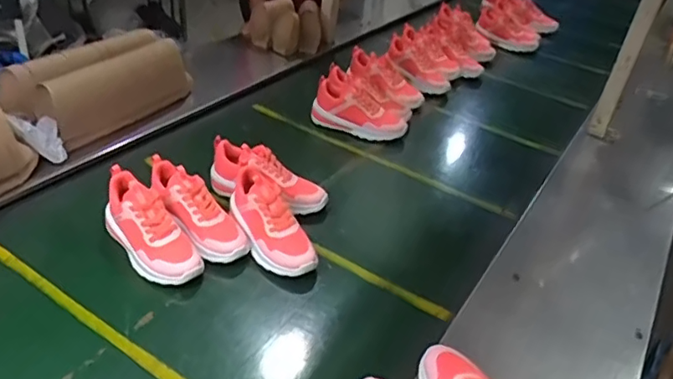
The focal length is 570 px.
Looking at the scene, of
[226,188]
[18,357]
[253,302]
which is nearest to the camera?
[18,357]

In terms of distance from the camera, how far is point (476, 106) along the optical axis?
1.98m

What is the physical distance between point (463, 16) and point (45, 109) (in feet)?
5.02

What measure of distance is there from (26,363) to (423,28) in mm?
1554

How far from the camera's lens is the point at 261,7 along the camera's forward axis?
1687mm

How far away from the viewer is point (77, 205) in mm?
1107

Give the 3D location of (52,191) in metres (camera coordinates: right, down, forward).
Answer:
(-0.589, 0.004, 1.174)

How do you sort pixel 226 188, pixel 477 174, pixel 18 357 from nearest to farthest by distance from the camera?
pixel 18 357 → pixel 226 188 → pixel 477 174

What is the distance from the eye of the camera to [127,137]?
4.669 feet

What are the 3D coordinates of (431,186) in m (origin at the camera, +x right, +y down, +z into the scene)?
(0.226, -0.007, 1.347)

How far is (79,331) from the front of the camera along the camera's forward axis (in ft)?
2.71

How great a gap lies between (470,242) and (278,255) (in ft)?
2.16

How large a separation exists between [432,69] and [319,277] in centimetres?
104.7

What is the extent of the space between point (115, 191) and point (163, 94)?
0.48m

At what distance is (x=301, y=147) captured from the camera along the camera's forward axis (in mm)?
1530

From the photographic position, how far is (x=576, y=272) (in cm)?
114.4

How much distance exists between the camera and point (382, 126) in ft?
4.84

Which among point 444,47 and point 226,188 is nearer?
point 226,188

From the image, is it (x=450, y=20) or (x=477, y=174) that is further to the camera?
(x=450, y=20)

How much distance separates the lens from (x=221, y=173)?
1122 mm

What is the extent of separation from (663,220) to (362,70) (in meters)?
0.86

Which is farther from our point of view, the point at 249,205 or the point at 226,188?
the point at 226,188

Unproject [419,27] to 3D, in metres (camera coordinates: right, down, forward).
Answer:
(0.280, -0.544, 1.903)
